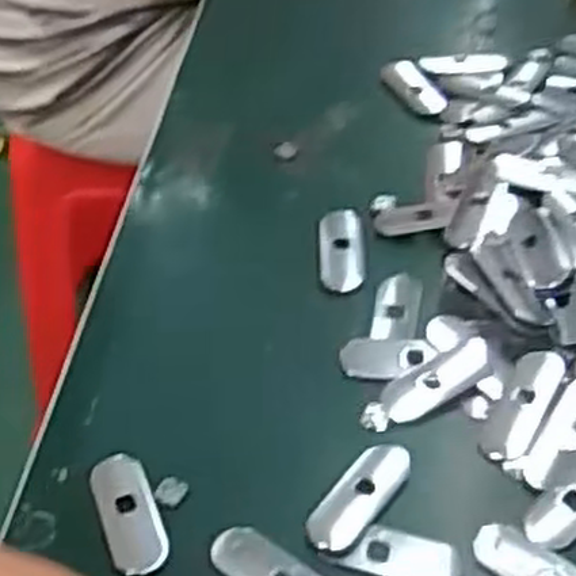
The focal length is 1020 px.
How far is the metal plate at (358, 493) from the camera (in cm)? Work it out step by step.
Edges: (401, 446), (316, 549)
Physical size ≈ 4.9 cm
Size in the image = √((401 - 316)² + (549 - 446)²) = 134 px
Distance from the camera = focal length × physical size / size in the image = 1020 × 4.9 / 134 = 37.3 cm
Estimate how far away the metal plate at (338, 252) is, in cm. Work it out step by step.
Edges: (340, 209), (343, 295)
Physical size ≈ 4.0 cm
Size in the image = √((343 - 340)² + (295 - 209)²) = 86 px
Distance from the camera = focal length × physical size / size in the image = 1020 × 4.0 / 86 = 47.4 cm
